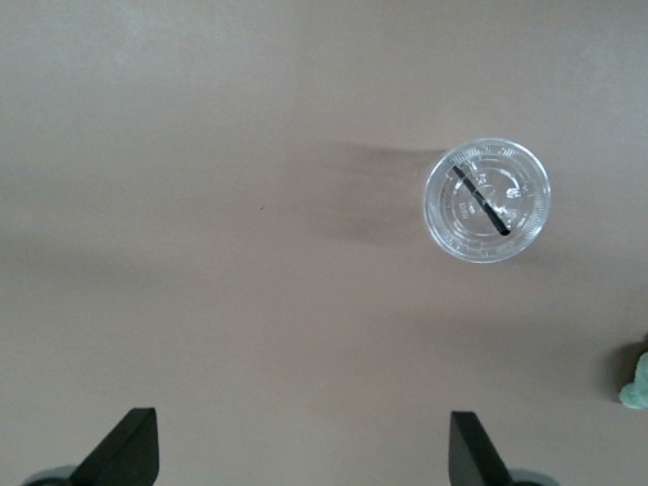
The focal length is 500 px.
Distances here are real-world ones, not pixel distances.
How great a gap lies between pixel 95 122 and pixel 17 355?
297 millimetres

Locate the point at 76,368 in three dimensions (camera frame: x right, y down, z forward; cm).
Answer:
(-29.4, 14.9, 59.6)

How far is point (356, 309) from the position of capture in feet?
1.835

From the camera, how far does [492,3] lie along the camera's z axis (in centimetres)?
47.4

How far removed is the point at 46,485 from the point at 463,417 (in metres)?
0.104

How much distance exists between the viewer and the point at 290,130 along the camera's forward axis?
514mm

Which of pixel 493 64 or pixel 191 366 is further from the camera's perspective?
pixel 191 366

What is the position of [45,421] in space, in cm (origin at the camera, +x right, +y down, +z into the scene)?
(-34.1, 21.9, 61.7)

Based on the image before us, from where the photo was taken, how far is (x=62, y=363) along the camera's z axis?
596mm

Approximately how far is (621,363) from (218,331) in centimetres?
46.7

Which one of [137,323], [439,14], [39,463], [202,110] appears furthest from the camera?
[39,463]

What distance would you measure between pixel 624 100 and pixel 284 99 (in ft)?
1.132

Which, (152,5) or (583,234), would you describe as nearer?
(152,5)

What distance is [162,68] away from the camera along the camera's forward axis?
19.93 inches

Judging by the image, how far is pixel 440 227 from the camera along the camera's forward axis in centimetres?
39.4

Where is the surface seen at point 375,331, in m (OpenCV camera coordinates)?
(0.059, 0.101, 0.565)

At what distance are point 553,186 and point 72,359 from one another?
1.902 feet

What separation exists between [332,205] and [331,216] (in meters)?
0.011

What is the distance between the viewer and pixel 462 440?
12.9cm

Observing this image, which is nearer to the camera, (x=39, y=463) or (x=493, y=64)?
(x=493, y=64)

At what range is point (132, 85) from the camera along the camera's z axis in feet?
1.679

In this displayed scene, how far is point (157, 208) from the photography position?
1.780ft

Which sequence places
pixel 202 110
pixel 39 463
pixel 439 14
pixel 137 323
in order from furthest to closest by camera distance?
pixel 39 463, pixel 137 323, pixel 202 110, pixel 439 14
